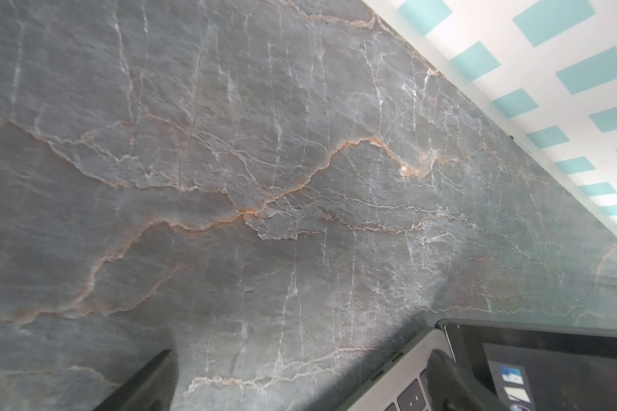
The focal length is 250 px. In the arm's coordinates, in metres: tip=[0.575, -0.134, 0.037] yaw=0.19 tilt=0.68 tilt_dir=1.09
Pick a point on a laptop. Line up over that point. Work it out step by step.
Laptop: pixel (574, 380)
Going straight down, the gripper lands at: (278, 344)
Offset right in the picture ≈ 0.121 m
Offset up in the picture ≈ -0.017 m
Picture right, in the arm's axes = (cos(yaw), sin(yaw)) = (cos(0.19), sin(0.19)) = (0.982, 0.189)
Picture up, in the arm's axes = (-sin(yaw), cos(yaw)) = (-0.189, 0.982)
Move = offset right × picture right + offset up × picture up = 0.121 × (0.982, 0.189) + (-0.017) × (-0.189, 0.982) = (0.122, 0.006) m
New position = tip + move = (0.575, -0.134) + (0.122, 0.006) = (0.697, -0.128) m
Length of the move = √(0.122² + 0.006²) = 0.122 m
Lined up before the move (within 0.02 m)? 0.122 ≥ 0.02, so no
